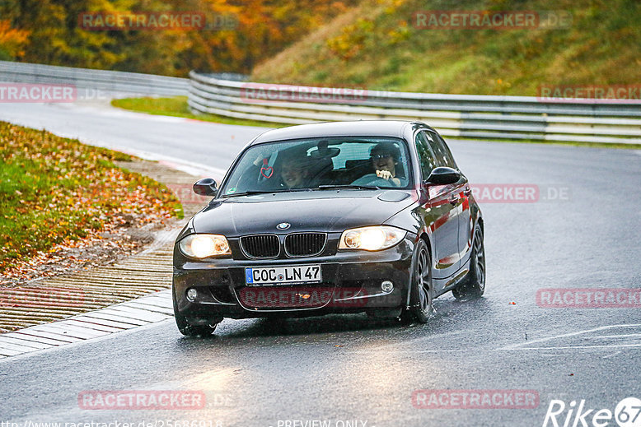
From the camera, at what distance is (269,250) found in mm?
16938

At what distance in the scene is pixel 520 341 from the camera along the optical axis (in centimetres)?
1628

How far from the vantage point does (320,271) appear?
16719 millimetres

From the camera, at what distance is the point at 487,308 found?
19.4 metres

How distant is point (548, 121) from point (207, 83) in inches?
768

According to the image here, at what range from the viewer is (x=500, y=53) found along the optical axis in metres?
78.8

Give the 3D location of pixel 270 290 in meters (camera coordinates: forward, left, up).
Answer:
(16.83, 0.37, -0.57)

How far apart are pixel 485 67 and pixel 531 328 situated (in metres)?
59.9

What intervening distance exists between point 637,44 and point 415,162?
53004 millimetres

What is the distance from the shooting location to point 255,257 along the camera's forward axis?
55.6 feet

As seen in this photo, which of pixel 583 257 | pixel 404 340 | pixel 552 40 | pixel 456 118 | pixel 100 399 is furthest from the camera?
pixel 552 40

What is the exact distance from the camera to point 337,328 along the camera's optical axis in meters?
17.8

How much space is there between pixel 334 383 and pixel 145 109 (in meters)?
60.8

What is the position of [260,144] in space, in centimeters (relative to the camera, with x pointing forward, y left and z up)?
(2019, 53, 62)

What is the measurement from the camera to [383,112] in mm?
60468

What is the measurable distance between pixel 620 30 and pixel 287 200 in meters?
57.6

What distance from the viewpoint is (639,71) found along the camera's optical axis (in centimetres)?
6549

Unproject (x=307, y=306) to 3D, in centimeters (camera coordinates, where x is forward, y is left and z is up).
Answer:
(1678, 9, -69)

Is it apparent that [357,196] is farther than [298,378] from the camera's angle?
Yes

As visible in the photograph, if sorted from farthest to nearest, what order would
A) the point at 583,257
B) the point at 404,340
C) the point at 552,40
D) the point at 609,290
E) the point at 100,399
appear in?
the point at 552,40 > the point at 583,257 > the point at 609,290 > the point at 404,340 > the point at 100,399

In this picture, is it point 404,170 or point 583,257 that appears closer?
point 404,170

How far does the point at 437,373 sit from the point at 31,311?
730cm

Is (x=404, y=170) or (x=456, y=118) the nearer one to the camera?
(x=404, y=170)
